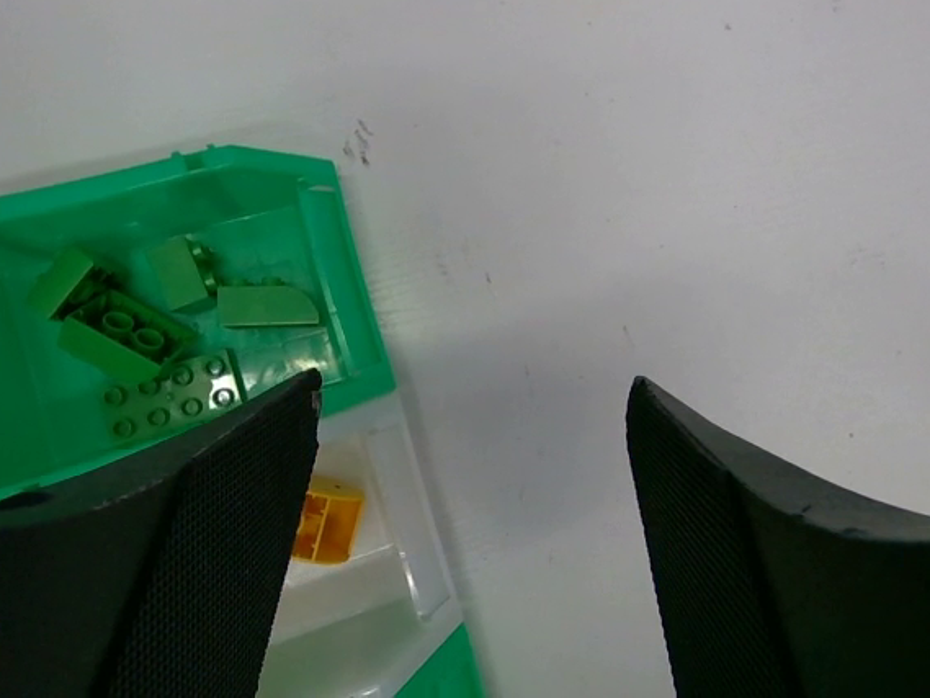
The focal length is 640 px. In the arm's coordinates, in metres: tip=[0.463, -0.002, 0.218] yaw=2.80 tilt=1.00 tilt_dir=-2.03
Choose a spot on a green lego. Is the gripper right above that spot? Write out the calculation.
Green lego: pixel (180, 263)
Spot straight below the gripper: (421, 380)
Offset right in the image: about -0.118 m
Offset up in the image: about 0.054 m
Image right, in the arm's axes = (cos(yaw), sin(yaw)) = (cos(2.80), sin(2.80)) = (-0.942, 0.335)
Image up, in the arm's axes = (-sin(yaw), cos(yaw)) = (-0.335, -0.942)
Move = offset right * image right + offset up * image up = -0.118 * (-0.942, 0.335) + 0.054 * (-0.335, -0.942) = (0.093, -0.090) m
New position = tip + move = (0.463, -0.002) + (0.093, -0.090) = (0.556, -0.092) m
Length of the move = sqrt(0.093^2 + (-0.090)^2) = 0.129 m
Lined up (within 0.02 m)? 0.129 >= 0.02, so no
